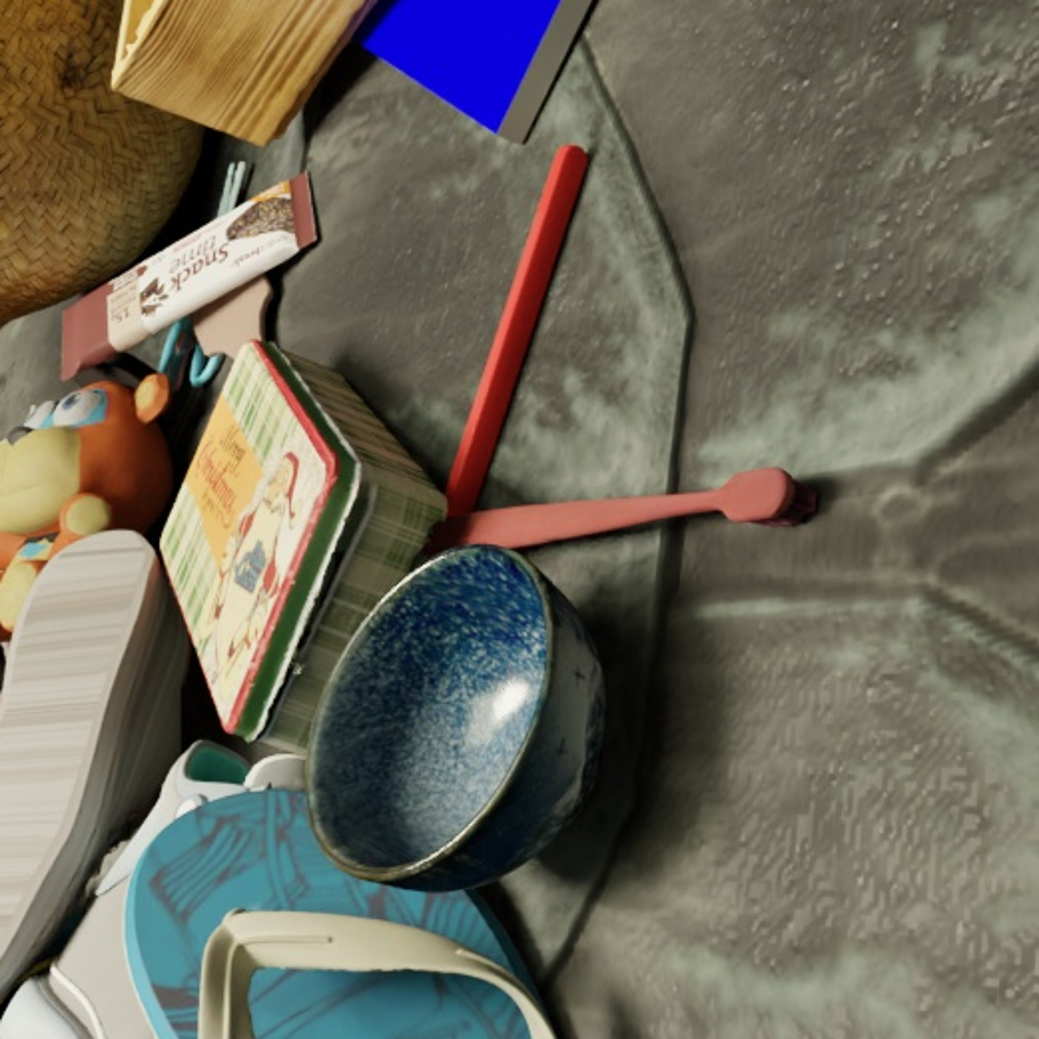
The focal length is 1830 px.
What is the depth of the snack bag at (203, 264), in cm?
94.0
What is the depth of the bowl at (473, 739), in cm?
59.2
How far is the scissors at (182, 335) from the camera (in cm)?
98.1
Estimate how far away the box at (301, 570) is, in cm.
74.6
